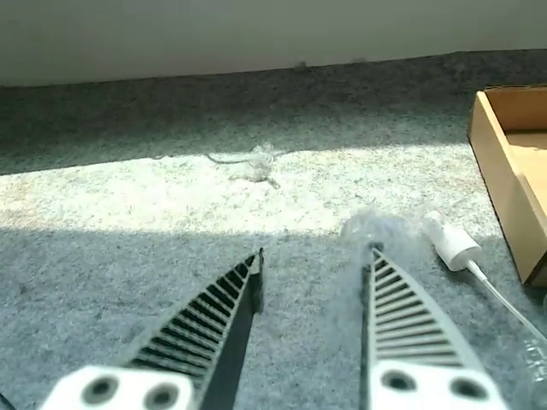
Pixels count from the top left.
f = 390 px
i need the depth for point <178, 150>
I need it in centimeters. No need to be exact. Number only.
37
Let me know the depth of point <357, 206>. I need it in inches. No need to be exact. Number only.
12
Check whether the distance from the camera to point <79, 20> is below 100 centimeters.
Yes.
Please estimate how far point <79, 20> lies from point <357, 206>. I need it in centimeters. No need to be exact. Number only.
36
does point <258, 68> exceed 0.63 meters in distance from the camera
No.
